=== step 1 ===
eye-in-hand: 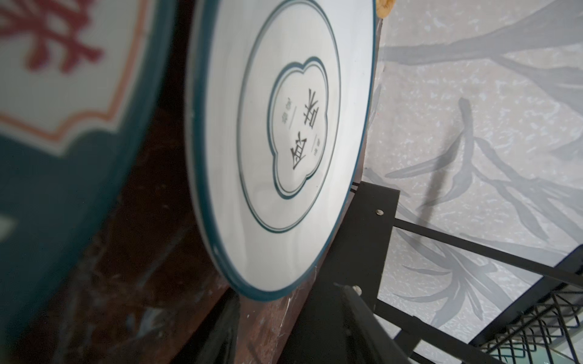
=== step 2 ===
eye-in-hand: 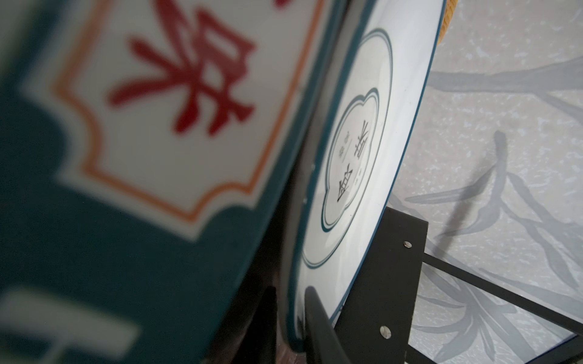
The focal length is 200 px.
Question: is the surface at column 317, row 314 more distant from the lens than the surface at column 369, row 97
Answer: No.

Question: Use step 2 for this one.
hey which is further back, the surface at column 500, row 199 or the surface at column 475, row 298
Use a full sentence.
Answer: Of the pair the surface at column 500, row 199 and the surface at column 475, row 298, the one farther out is the surface at column 475, row 298.

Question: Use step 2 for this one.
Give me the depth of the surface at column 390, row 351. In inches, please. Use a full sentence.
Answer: Looking through the camera, the surface at column 390, row 351 is about 5.8 inches away.

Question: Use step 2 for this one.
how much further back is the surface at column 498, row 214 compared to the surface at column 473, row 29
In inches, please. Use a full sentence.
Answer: Behind the surface at column 473, row 29, at a greater camera distance, sits the surface at column 498, row 214, by 2.8 inches.

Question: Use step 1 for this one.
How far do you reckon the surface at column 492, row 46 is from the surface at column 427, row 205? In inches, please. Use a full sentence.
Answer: Between the surface at column 492, row 46 and the surface at column 427, row 205, the distance is 10.3 inches.

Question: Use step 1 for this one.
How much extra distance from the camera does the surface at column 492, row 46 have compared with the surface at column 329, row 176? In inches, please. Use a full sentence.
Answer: From the camera, the surface at column 492, row 46 is more distant than the surface at column 329, row 176 by 2.8 inches.

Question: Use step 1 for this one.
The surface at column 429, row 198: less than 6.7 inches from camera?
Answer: No.

